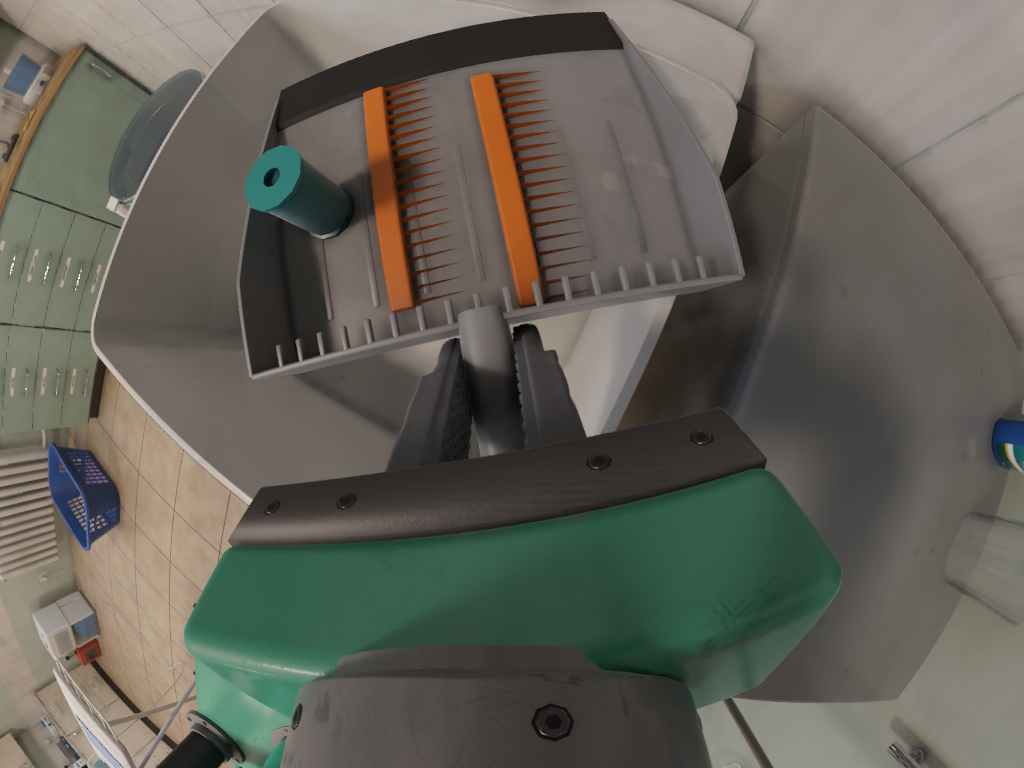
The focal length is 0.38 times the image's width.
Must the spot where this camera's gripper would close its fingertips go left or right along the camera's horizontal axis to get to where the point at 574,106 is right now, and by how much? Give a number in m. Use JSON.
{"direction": "right", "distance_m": 0.046}

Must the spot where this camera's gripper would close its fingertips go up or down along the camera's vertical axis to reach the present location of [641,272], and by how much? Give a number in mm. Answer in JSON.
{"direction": "up", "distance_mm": 46}

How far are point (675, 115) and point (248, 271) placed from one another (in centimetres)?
24.2

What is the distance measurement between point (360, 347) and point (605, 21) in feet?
0.879

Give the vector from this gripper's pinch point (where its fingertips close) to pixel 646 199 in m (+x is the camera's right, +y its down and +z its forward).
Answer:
(0.084, -0.089, 0.006)

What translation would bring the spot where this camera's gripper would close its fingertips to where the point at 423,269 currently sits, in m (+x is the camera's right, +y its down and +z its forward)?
(-0.039, -0.047, 0.014)

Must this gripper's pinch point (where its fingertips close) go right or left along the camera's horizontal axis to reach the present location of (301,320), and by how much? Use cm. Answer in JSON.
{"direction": "left", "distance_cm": 11.7}

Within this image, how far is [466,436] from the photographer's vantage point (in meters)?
0.137

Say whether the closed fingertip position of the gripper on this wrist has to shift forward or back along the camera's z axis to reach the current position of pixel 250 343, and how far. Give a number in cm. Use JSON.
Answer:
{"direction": "back", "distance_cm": 1.9}

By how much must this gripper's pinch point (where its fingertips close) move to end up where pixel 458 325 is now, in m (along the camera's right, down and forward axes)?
(-0.013, -0.010, -0.027)

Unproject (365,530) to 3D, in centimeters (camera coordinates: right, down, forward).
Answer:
(-2.6, 2.6, 6.3)

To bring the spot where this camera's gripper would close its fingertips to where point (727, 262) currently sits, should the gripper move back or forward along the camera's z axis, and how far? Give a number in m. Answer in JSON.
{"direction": "back", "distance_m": 0.025}

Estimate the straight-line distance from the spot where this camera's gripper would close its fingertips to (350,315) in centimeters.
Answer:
8.9

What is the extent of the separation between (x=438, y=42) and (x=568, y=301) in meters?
0.209

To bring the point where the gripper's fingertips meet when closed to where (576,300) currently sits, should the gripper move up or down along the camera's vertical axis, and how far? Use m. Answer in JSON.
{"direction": "up", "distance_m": 0.020}

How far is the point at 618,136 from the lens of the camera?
0.615 feet

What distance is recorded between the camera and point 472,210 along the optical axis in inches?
7.71

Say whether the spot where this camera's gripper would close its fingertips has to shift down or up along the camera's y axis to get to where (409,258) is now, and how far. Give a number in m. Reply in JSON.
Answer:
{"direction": "up", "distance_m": 0.053}

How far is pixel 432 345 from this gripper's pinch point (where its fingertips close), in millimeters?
386

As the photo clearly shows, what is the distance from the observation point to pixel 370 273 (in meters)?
0.200
